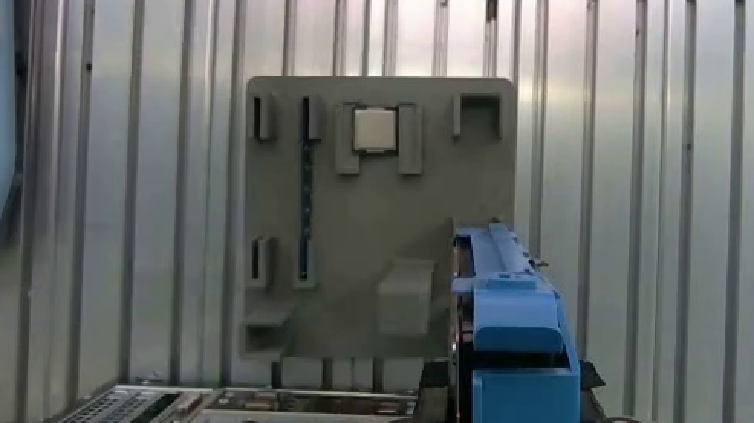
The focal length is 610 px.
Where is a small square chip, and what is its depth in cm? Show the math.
Position in the image: (373, 129)
Opposite edges: (375, 107), (375, 153)
Size in the image = 153 - 107 = 46 px
Physical size ≈ 3.5 cm
Distance from the camera = focal length × physical size / size in the image = 610 × 3.5 / 46 = 46.4 cm
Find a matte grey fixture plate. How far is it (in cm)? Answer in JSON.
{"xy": [332, 289], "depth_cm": 47.0}
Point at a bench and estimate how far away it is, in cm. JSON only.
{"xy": [744, 167], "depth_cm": 48.6}
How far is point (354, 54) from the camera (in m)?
0.48
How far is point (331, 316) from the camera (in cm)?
46.9
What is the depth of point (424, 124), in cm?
47.2
